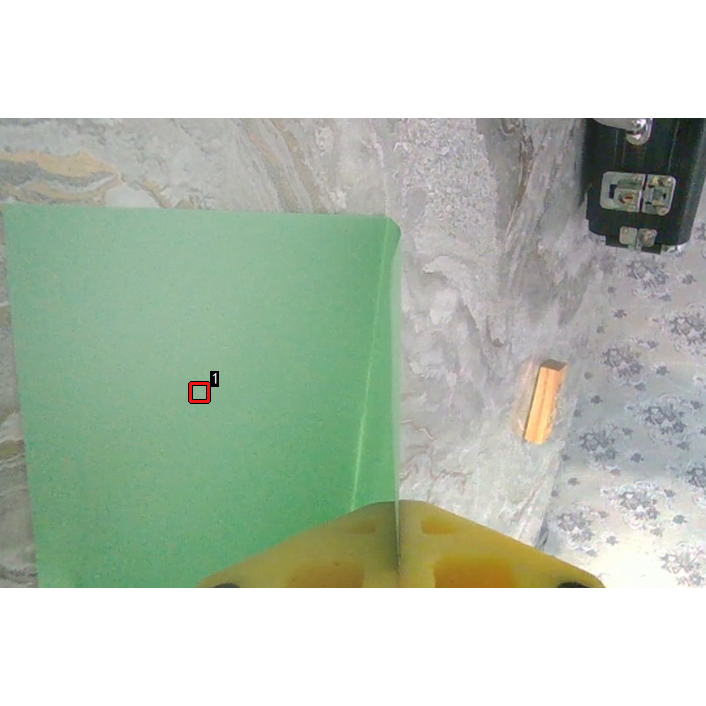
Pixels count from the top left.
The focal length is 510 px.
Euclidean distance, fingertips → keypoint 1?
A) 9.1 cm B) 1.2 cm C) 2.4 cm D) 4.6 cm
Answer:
D)
